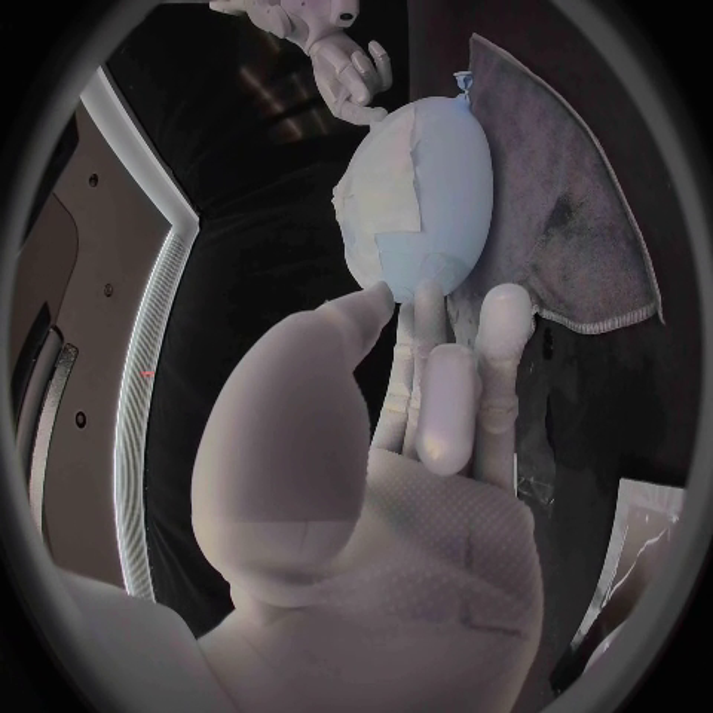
In camera coordinates, pixel (213, 248) has a depth of 1.10 metres.
Relative to the camera, pixel (232, 323) sits at a depth of 0.93 metres.
Seen from the camera, pixel (333, 269) lies at a depth of 0.88 metres.
The camera depth at pixel (254, 296) is 0.93 metres.
Taking depth into account, pixel (254, 296) and pixel (272, 248) are 0.23 metres apart.
